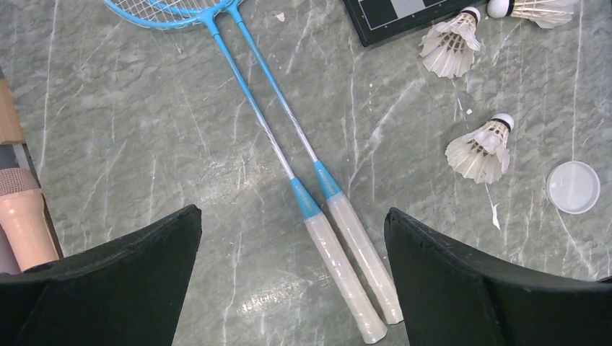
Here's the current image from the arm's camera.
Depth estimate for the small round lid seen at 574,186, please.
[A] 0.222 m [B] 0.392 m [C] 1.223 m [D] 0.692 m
B
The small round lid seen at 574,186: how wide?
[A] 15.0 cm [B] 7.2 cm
B
